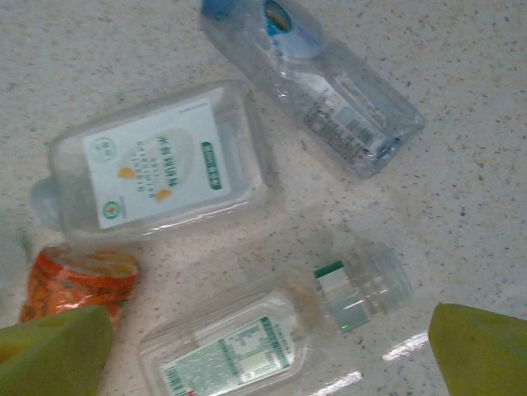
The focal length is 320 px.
1. If the photo were flipped upside down, which of the white label at (x=158, y=164) or the green-and-white printed label at (x=258, y=350) would end up nearer the top edge?
the green-and-white printed label
2. If the image were flipped top to bottom before planning, on which side, right or left, would the white label at (x=158, y=164) appear?
left
